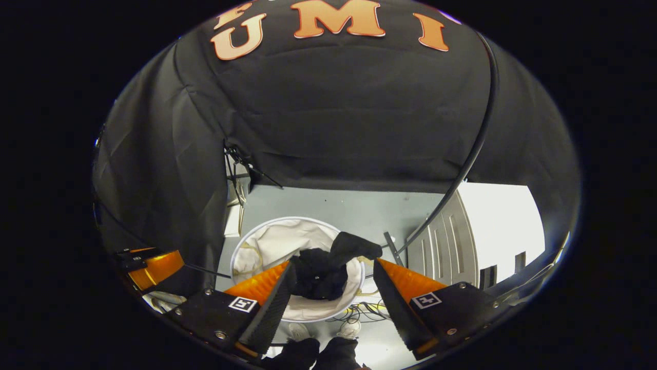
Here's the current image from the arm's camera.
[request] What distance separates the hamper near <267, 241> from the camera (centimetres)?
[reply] The hamper near <267, 241> sits about 53.3 centimetres away.
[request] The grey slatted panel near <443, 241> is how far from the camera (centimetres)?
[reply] Looks like 48.4 centimetres.
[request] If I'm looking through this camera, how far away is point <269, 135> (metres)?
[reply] 0.898 metres, roughly.
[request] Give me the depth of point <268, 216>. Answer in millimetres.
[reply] Depth: 1102 millimetres.
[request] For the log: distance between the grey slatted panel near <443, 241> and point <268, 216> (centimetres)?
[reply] roughly 107.2 centimetres
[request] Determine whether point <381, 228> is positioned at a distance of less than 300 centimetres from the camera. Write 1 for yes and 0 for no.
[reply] 1
